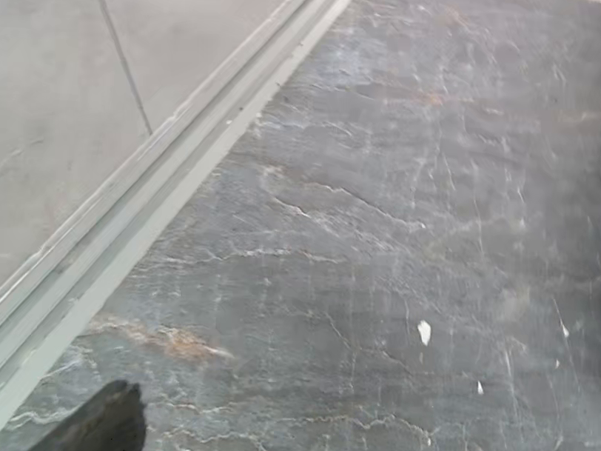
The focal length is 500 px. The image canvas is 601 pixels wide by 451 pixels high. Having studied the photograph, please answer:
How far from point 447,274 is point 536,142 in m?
0.12

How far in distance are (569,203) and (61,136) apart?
31.5 centimetres

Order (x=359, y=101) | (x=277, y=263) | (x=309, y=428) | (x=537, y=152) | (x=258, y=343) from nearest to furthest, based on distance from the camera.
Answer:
(x=309, y=428) → (x=258, y=343) → (x=277, y=263) → (x=537, y=152) → (x=359, y=101)

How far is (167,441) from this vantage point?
0.24m

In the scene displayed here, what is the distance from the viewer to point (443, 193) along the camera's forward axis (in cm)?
30.0

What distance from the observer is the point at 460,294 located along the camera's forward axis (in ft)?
0.87

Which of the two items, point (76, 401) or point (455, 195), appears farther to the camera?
point (455, 195)

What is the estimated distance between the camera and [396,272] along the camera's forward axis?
0.28 m

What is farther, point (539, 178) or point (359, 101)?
point (359, 101)

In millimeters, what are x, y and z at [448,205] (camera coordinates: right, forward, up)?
(91, 295, 12)

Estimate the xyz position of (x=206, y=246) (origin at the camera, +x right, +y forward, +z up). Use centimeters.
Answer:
(-4.9, 29.3, -0.9)

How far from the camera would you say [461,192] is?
0.980 ft

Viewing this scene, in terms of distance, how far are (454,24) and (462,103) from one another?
0.09 metres

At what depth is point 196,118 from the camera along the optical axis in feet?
1.24

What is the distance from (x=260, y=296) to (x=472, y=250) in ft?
0.39

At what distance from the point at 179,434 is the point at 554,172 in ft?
0.82

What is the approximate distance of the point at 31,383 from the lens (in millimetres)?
265

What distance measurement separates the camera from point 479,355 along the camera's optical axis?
9.76 inches

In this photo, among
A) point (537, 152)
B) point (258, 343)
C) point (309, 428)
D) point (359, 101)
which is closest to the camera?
point (309, 428)

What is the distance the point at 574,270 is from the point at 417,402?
0.376ft

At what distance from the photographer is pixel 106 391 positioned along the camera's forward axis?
10.3 cm

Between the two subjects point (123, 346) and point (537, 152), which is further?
point (537, 152)

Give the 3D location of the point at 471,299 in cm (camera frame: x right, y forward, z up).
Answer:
(9.3, 26.3, -3.6)
